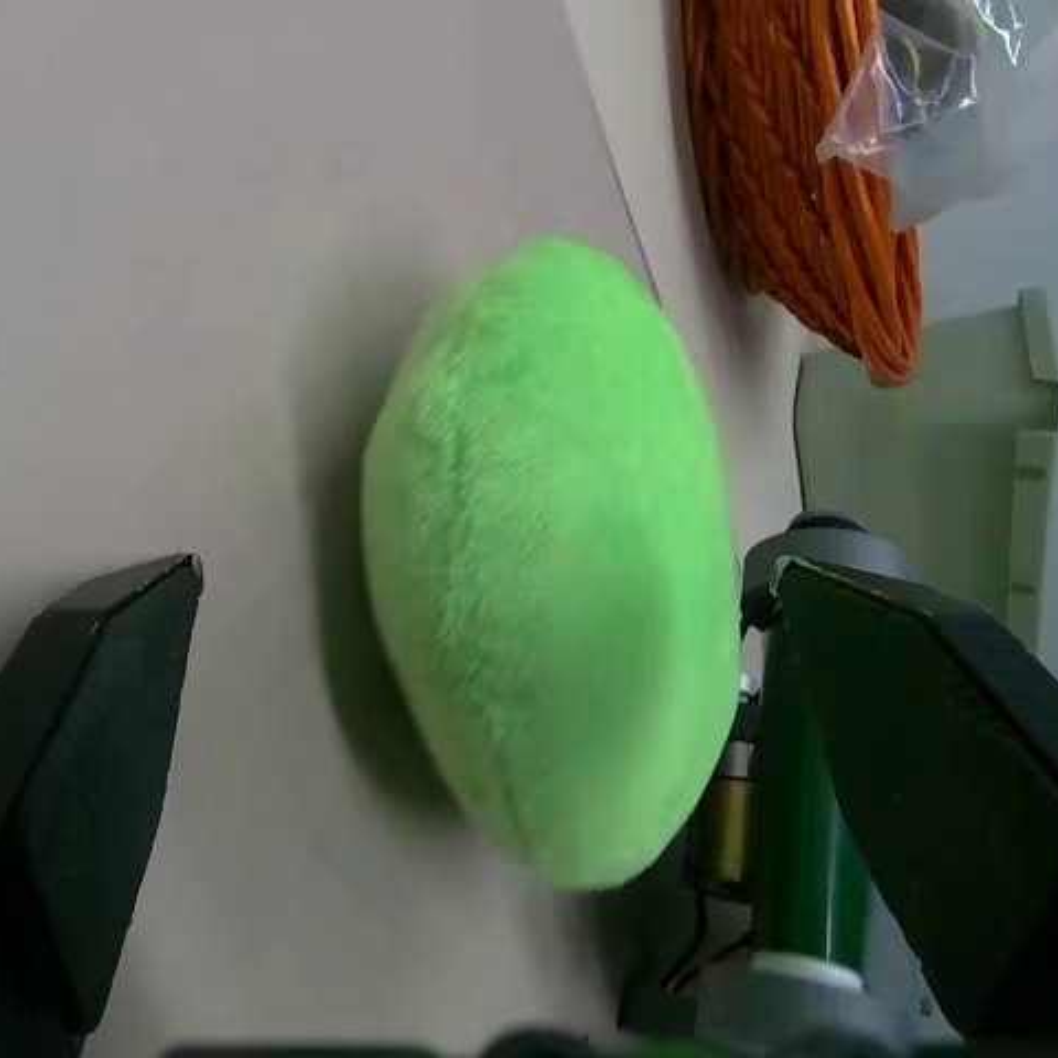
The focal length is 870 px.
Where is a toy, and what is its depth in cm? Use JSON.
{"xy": [556, 563], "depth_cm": 11.2}
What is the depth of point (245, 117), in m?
0.114
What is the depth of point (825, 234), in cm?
30.4
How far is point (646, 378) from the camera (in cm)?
12.4
